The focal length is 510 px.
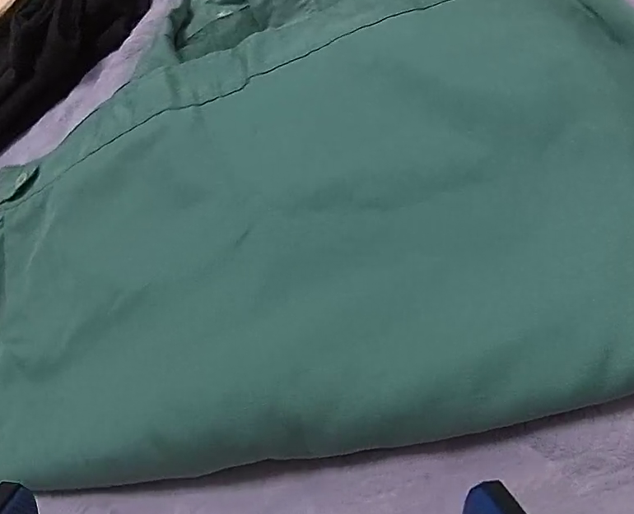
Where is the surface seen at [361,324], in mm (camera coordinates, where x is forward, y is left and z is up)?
(230, -20, -30)

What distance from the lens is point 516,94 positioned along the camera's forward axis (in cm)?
23.3

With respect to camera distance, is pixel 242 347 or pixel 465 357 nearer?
pixel 465 357

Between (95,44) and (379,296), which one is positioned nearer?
(379,296)

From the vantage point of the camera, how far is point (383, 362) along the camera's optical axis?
0.721 feet

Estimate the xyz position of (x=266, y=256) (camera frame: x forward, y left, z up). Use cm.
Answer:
(26.4, 2.6, 0.1)

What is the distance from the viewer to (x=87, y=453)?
268 millimetres

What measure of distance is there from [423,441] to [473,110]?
15.8 cm

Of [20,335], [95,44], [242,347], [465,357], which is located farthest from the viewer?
[95,44]

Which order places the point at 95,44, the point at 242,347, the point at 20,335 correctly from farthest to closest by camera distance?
the point at 95,44 → the point at 20,335 → the point at 242,347

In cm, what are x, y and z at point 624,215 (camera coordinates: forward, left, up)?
(19.2, -13.3, 2.3)

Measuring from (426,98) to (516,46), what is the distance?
60 millimetres

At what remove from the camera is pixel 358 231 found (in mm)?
247

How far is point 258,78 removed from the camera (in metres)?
0.319

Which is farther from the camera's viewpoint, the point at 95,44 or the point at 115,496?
the point at 95,44

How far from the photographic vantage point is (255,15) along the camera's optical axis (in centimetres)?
35.0

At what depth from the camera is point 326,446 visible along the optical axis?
0.697 ft

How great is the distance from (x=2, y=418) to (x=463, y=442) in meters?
0.321

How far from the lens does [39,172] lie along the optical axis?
1.275 ft

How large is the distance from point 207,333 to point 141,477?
89 millimetres

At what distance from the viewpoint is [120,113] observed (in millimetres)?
367

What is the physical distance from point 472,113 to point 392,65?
5.7 cm

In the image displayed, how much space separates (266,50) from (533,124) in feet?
0.606
